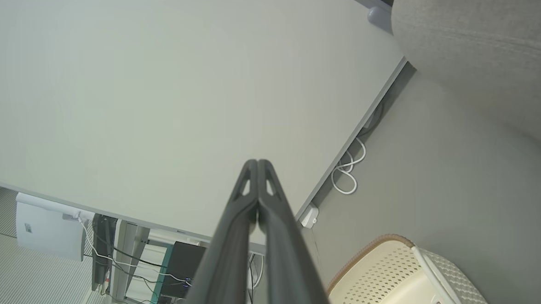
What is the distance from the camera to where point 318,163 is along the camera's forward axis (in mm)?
811

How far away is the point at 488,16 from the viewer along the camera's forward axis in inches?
7.40

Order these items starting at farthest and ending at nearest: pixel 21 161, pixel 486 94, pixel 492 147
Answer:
pixel 21 161 → pixel 492 147 → pixel 486 94

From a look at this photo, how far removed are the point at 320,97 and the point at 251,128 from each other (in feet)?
0.76

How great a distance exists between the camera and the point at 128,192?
30.77 inches

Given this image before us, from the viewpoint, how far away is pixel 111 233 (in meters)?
1.04

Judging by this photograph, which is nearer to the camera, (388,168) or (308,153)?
(388,168)

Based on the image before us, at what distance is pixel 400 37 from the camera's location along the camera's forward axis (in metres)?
0.34

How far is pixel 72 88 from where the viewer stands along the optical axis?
22.87 inches

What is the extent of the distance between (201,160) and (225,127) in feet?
0.49

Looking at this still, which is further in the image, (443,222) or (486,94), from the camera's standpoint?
(443,222)

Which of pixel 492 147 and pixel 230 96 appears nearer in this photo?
pixel 492 147

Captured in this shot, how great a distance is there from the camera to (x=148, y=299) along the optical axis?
158.1 cm

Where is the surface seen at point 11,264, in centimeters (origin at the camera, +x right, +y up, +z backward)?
(-229.1, -99.9, -172.1)

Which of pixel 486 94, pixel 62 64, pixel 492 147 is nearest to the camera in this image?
pixel 486 94

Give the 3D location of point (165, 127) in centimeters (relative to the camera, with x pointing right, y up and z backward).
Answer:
(-32.2, 7.5, -67.6)

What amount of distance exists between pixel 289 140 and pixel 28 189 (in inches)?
37.12

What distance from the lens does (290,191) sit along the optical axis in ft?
2.81

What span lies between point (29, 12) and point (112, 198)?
0.60 metres

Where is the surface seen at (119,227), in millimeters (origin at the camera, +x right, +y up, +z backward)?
(-648, -326, -918)

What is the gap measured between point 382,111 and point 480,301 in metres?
0.58

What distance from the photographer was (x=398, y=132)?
687 mm

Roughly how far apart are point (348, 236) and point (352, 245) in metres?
0.04
